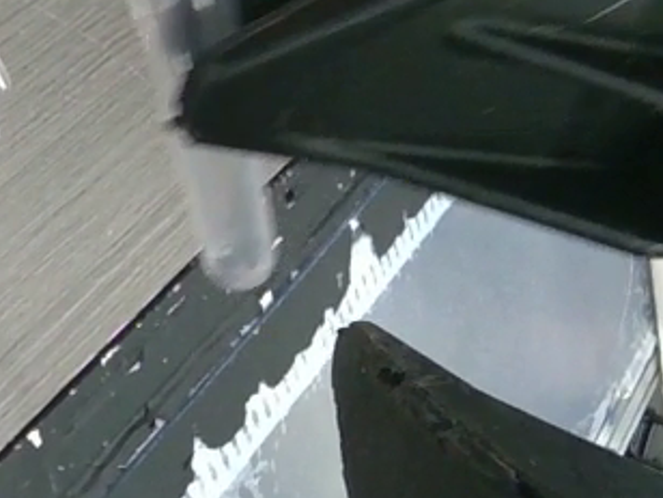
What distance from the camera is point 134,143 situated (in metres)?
0.460

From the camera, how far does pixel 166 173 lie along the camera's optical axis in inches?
18.96

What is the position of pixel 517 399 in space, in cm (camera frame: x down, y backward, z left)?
(13.0, -86.1, -15.4)

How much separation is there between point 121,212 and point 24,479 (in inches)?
5.41

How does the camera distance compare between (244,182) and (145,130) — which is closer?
(244,182)

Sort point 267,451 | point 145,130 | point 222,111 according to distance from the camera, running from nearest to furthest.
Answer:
point 222,111 → point 145,130 → point 267,451

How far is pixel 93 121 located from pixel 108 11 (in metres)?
0.054

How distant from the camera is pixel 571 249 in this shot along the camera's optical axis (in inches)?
36.55

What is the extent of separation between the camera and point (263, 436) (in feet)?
1.849

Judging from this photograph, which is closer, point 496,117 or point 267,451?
point 496,117

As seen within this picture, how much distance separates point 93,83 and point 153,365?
0.497 ft

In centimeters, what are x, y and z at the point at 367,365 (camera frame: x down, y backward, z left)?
(1.6, -13.4, -0.4)

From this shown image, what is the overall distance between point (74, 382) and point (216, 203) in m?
0.331

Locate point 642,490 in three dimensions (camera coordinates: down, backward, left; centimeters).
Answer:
(2.1, -8.8, -2.6)

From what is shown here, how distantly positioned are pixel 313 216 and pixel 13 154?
23.1 cm

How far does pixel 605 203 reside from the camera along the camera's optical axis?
0.493ft

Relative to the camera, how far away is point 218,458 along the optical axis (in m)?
0.531

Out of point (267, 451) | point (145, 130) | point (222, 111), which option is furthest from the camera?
point (267, 451)

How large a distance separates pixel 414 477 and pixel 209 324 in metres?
0.412

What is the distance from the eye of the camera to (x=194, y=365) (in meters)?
0.511

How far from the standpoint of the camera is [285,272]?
1.872 ft

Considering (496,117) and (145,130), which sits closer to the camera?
(496,117)

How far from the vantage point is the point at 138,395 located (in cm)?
47.9
